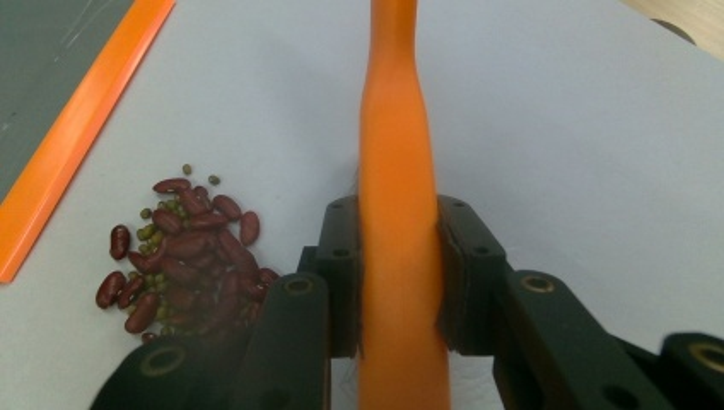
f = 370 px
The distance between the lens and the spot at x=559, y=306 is 2.4 inches.
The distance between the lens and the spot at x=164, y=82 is 7.7 inches.
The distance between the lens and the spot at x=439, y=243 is 3.6 inches.
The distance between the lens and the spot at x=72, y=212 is 6.5 inches.
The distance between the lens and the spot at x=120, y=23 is 8.2 inches.
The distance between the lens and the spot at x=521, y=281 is 2.8 inches.
